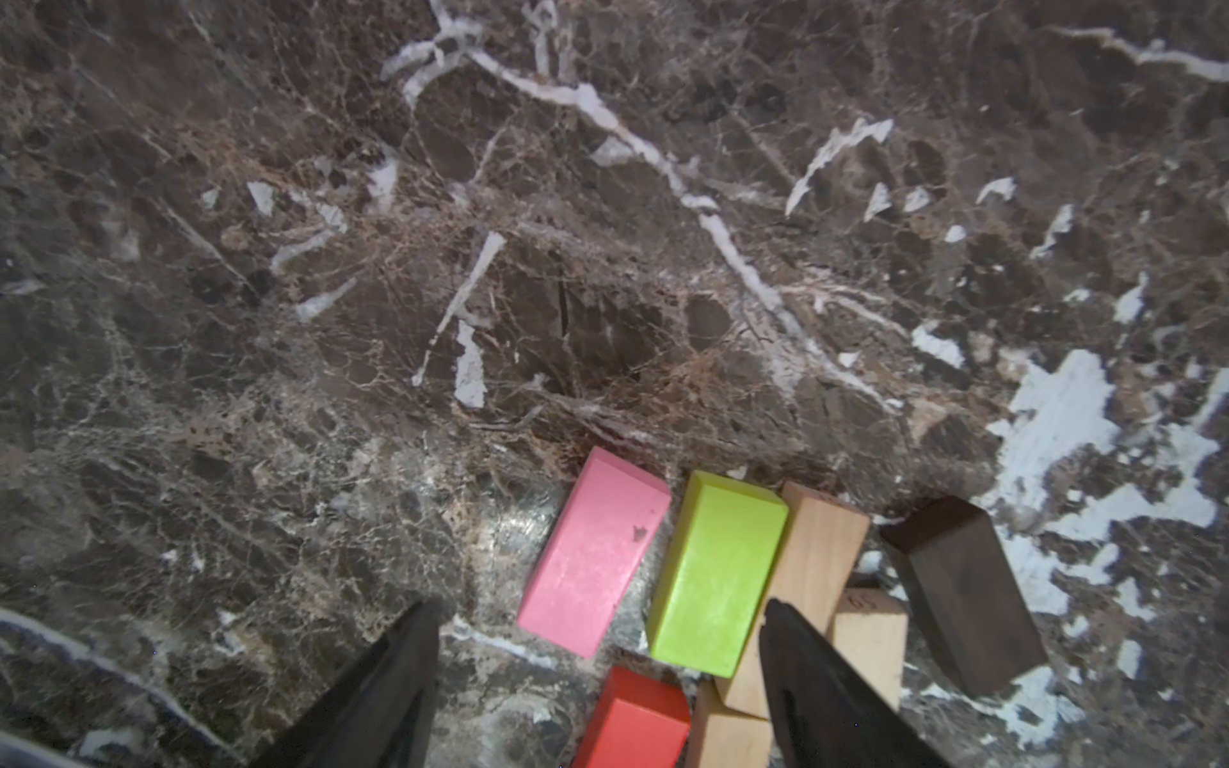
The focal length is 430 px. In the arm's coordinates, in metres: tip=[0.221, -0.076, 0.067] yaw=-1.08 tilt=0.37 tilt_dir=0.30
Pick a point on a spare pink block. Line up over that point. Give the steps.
Spare pink block: pixel (592, 552)
Going straight down, the gripper lands at: (592, 533)
Error right in the picture ~ -0.001 m
Error up in the picture ~ -0.005 m
Picture right, in the arm's axes = (cos(yaw), sin(yaw)) = (cos(-1.08), sin(-1.08)) = (0.471, -0.882)
Picture up, in the arm's axes = (-sin(yaw), cos(yaw)) = (0.882, 0.471)
Move = error right * picture right + error up * picture up = -0.001 * (0.471, -0.882) + (-0.005) * (0.882, 0.471) = (-0.005, -0.001) m
New position = tip + move = (0.221, -0.076) + (-0.005, -0.001) = (0.216, -0.077) m
Distance to move = sqrt((-0.005)**2 + (-0.001)**2) = 0.005 m
Lined up before the move (within 0.02 m)? 0.005 < 0.02, so yes
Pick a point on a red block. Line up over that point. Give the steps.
Red block: pixel (632, 724)
Going straight down, the gripper lands at: (592, 533)
Error right in the picture ~ 0.013 m
Error up in the picture ~ -0.066 m
Picture right, in the arm's axes = (cos(yaw), sin(yaw)) = (cos(-1.08), sin(-1.08)) = (0.471, -0.882)
Picture up, in the arm's axes = (-sin(yaw), cos(yaw)) = (0.882, 0.471)
Move = error right * picture right + error up * picture up = 0.013 * (0.471, -0.882) + (-0.066) * (0.882, 0.471) = (-0.052, -0.043) m
New position = tip + move = (0.221, -0.076) + (-0.052, -0.043) = (0.169, -0.119) m
Distance to move = sqrt((-0.052)**2 + (-0.043)**2) = 0.067 m
Lined up before the move (within 0.02 m)? 0.067 >= 0.02, so no
